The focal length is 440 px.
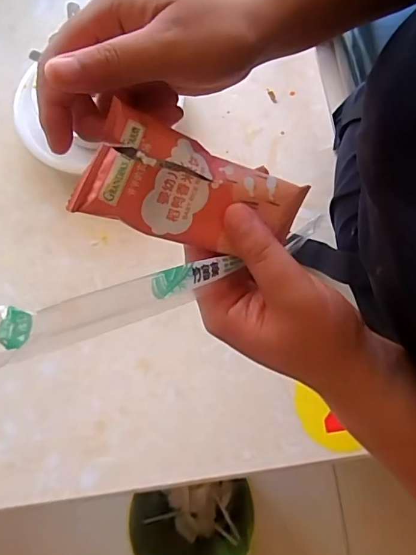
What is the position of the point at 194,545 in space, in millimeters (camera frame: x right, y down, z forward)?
(-16, 538, 1158)

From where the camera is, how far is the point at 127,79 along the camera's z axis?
0.606 feet

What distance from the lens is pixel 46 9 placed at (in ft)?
2.100

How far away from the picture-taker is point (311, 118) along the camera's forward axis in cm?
59.5

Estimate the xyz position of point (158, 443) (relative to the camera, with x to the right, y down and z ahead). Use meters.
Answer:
(-0.047, 0.156, 0.536)

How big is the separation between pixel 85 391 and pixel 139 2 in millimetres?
450

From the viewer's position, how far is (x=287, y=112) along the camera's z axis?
59.1cm

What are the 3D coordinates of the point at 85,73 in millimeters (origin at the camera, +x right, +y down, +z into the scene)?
(-51, -89, 175)

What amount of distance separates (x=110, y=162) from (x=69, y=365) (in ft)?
1.301

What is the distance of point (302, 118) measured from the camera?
1.946 ft

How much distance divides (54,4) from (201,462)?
0.668 meters

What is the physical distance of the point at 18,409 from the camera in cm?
55.6

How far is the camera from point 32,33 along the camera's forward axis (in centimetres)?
64.4

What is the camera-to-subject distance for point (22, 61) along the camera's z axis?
0.637m

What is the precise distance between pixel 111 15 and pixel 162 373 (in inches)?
16.69

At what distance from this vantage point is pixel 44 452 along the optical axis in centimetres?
54.6
